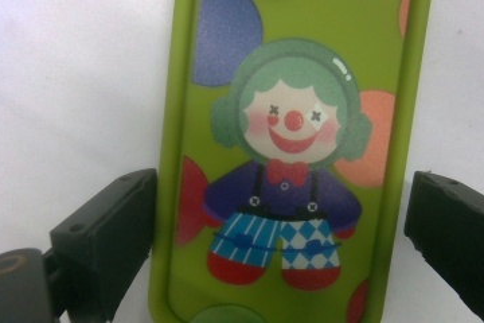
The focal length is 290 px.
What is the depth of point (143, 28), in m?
0.099
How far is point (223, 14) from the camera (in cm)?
9.0
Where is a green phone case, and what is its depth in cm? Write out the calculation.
Pixel: (293, 72)
Edges: (161, 149), (404, 170)
Span in pixels = sqrt((404 - 161)**2 + (170 - 149)**2) = 244 px
Real span ~ 7.3 cm
Distance from the camera = focal length * real span / span in pixels = 290 * 7.3 / 244 = 8.7 cm
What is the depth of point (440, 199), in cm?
7.6
